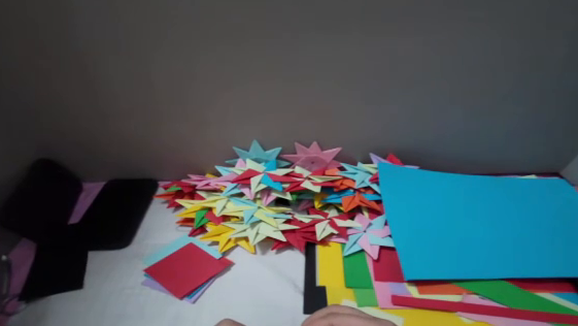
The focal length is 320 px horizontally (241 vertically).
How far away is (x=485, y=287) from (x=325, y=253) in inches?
6.90

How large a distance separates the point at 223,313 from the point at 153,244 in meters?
0.154

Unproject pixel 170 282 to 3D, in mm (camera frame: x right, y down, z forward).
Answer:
(-133, 176, 334)

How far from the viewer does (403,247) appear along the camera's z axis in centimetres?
34.4

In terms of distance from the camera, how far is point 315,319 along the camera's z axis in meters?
0.233

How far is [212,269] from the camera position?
0.348m

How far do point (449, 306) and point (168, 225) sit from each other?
361 mm

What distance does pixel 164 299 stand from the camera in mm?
317

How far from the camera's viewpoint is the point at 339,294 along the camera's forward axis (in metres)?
0.314

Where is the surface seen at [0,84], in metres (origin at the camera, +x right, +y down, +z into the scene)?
(-0.591, -0.205, 0.723)

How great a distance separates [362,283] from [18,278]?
397mm

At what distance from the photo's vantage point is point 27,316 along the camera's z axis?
303mm

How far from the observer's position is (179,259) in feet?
1.198

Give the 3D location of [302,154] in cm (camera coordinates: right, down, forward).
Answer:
(1.9, -1.3, 47.9)

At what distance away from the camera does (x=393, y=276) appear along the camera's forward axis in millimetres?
333

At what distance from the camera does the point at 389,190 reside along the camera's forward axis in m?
0.414

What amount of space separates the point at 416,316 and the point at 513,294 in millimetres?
110

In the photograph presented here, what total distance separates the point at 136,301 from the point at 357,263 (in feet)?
0.821
